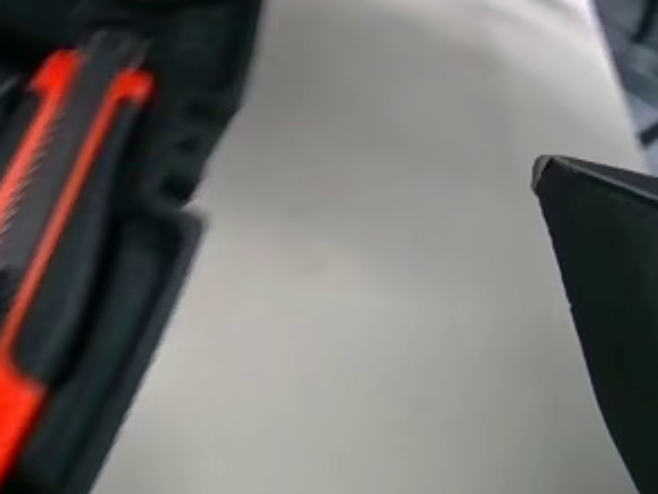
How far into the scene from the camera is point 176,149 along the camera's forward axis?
20.6cm

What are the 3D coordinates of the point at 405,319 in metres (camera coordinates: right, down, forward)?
(0.018, 0.018, 0.229)

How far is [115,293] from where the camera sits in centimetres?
18.0

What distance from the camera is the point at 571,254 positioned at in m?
0.102

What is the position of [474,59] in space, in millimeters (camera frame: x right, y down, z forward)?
(50, -66, 319)

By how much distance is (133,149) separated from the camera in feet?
0.679

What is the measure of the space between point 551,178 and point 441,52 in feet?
0.704

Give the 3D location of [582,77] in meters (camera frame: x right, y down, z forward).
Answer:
(0.091, -0.062, 0.335)

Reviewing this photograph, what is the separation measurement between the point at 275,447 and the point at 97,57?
0.107 meters

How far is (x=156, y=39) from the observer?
0.237 meters

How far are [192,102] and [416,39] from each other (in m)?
0.120

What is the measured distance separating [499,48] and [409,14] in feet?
0.114

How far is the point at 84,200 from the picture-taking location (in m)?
0.190

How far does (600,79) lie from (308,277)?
16.7 centimetres

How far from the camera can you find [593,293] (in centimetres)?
9.8

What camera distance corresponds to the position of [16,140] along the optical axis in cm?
19.5

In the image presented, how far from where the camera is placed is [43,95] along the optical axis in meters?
0.207
